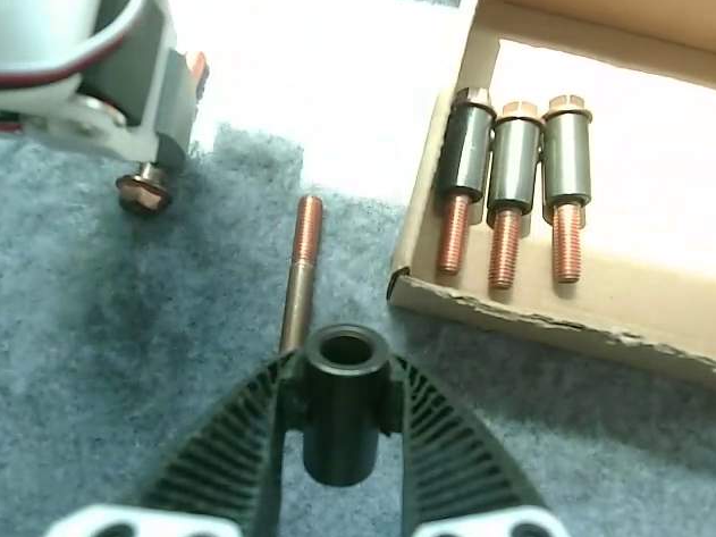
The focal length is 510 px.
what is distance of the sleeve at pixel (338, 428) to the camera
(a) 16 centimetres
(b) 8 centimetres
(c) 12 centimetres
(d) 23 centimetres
c
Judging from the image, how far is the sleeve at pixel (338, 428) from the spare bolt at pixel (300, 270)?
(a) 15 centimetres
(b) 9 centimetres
b
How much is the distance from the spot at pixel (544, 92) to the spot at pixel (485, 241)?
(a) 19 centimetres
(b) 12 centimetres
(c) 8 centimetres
c
